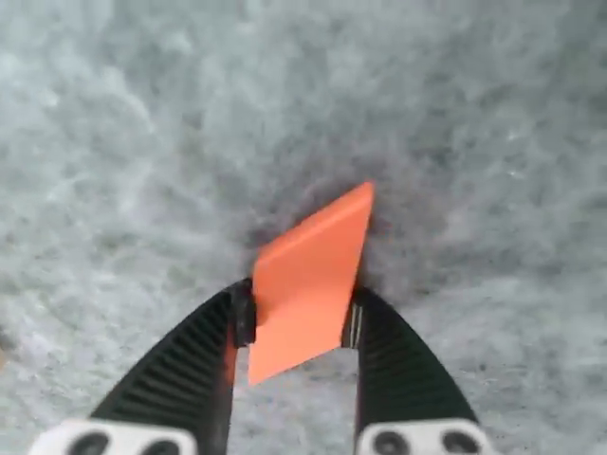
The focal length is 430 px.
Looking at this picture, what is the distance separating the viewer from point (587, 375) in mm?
128

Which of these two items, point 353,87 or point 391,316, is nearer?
point 353,87

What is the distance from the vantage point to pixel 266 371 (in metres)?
0.124

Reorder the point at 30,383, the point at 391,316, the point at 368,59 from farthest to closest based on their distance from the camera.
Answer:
the point at 30,383
the point at 391,316
the point at 368,59

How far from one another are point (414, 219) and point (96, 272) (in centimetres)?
8.5

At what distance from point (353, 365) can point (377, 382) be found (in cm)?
4.2

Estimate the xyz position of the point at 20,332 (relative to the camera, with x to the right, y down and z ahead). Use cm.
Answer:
(-9.0, 3.2, 13.2)

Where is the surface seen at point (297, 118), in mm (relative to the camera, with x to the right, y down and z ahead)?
(-3, -23, 90)

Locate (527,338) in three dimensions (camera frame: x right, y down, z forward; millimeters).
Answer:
(60, 31, 120)

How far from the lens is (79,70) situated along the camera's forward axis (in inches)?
3.43

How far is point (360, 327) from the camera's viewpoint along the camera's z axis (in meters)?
0.109

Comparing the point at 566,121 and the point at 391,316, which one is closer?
the point at 566,121

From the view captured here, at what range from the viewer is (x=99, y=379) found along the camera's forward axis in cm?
14.2

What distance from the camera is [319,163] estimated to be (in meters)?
0.095

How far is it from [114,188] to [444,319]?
0.092 metres

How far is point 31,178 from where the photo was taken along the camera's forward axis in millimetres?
102

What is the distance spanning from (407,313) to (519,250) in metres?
0.033

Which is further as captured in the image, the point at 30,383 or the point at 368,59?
the point at 30,383

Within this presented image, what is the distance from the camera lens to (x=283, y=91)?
8.7cm

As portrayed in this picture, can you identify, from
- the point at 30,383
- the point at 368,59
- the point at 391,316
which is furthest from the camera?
the point at 30,383

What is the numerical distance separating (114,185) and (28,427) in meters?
0.121

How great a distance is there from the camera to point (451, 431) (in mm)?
77
